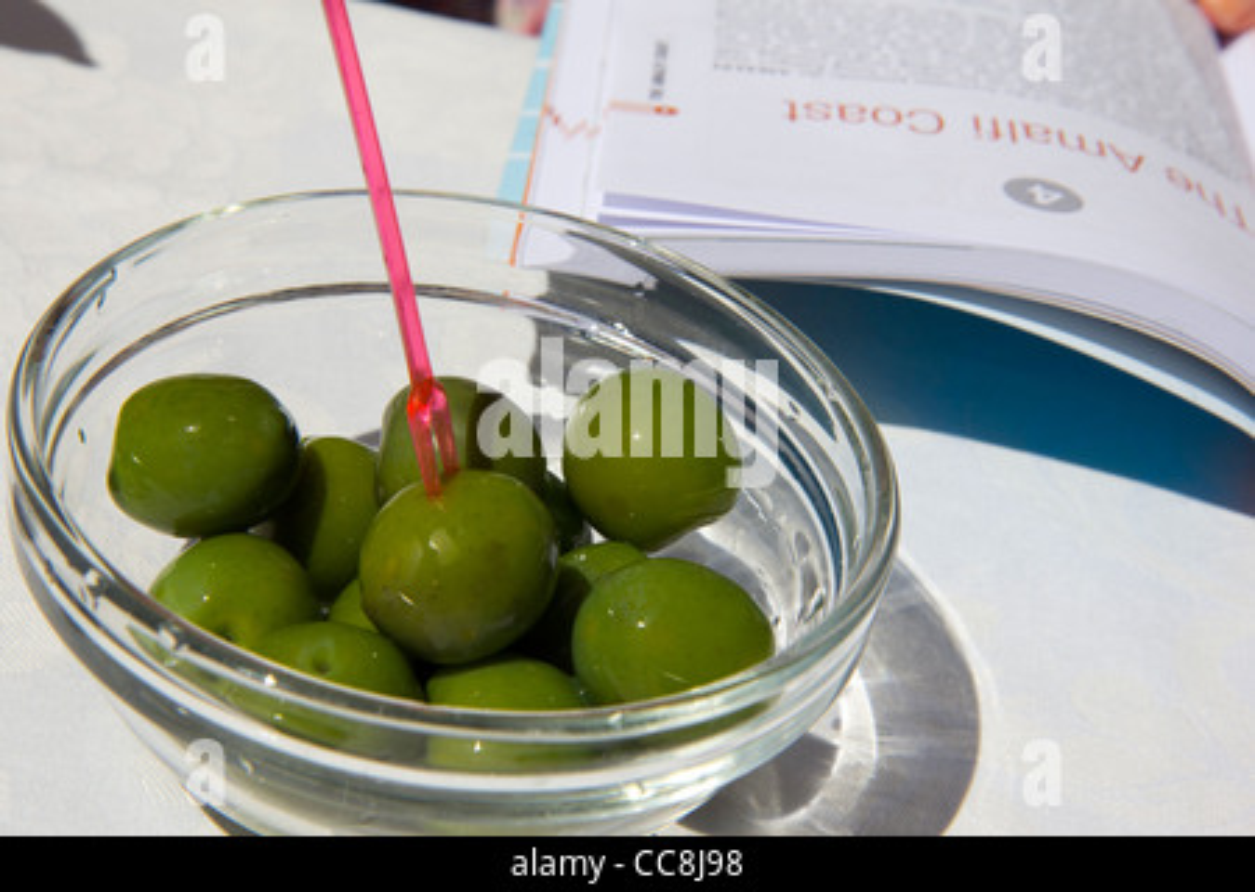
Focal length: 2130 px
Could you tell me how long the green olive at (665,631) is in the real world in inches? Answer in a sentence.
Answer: That's around 0.9 inches.
